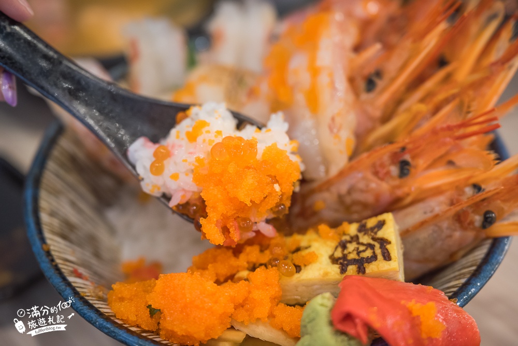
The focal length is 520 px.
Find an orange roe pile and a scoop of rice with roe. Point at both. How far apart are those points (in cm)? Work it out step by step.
Orange roe pile: at (253, 258), depth ≈ 14.4 cm
Scoop of rice with roe: at (222, 171), depth ≈ 13.6 cm
Gap in the image plane ≈ 2.6 cm
Depth gap = 14.4 - 13.6 = 0.8 cm
Distance = √(gap in the image plane² + depth gap²) = √(2.6² + 0.8²) = 2.7 cm
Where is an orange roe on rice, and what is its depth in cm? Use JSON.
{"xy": [242, 185], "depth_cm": 13.3}
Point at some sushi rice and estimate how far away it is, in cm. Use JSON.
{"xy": [200, 149], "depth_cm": 14.3}
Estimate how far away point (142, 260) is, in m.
0.18
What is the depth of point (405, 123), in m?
0.17
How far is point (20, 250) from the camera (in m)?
0.19
